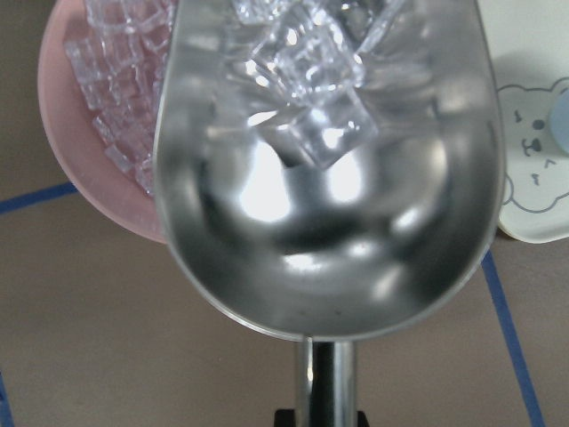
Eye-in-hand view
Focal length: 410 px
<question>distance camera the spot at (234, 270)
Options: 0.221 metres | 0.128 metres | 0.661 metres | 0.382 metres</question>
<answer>0.128 metres</answer>
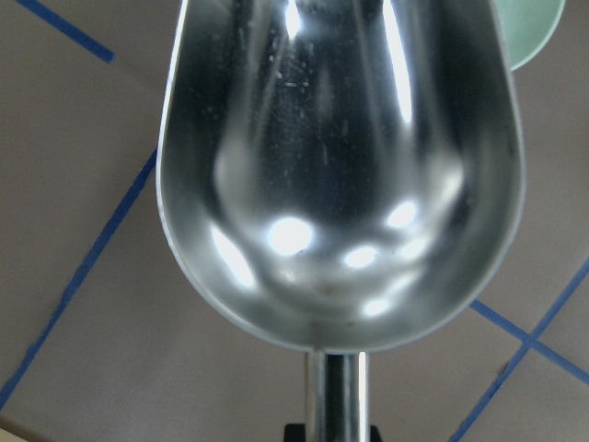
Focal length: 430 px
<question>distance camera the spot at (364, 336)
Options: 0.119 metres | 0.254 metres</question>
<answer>0.119 metres</answer>
